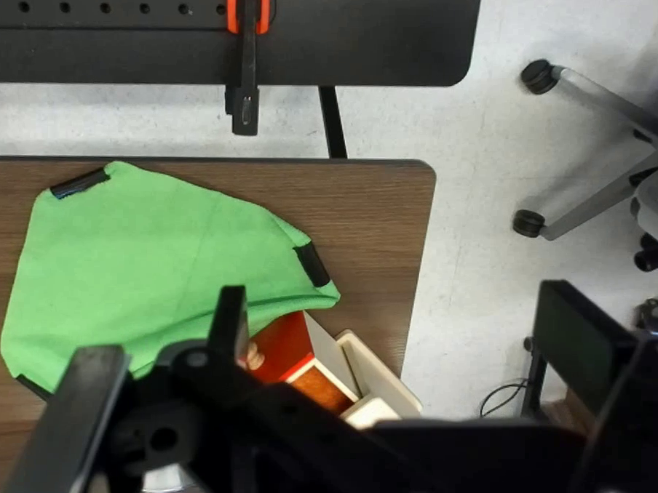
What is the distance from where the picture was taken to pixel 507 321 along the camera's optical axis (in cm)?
150.6

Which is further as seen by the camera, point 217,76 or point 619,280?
point 619,280

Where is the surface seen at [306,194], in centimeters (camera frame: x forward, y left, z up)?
(48.3, 2.1, 4.7)

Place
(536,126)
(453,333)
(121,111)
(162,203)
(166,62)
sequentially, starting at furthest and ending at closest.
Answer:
(453,333)
(536,126)
(121,111)
(162,203)
(166,62)

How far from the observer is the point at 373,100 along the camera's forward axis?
3.824 feet

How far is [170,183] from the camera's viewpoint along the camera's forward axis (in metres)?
0.454

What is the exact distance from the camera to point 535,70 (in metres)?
1.169

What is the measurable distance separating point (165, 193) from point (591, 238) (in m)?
1.271

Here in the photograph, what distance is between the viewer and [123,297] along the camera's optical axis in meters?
0.492

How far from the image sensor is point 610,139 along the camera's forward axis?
1.302 metres

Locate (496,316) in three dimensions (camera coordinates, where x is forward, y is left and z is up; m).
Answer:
(1.494, -0.460, -0.194)

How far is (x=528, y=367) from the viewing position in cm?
159.6

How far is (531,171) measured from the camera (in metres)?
1.309

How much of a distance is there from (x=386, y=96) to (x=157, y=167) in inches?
32.00

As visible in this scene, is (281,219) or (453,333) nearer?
(281,219)

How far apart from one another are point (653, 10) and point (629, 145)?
0.299 m

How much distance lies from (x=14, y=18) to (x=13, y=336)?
0.289 meters

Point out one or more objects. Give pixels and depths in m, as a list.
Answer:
- table [378,210]: 0.502 m
- green towel [129,254]: 0.475 m
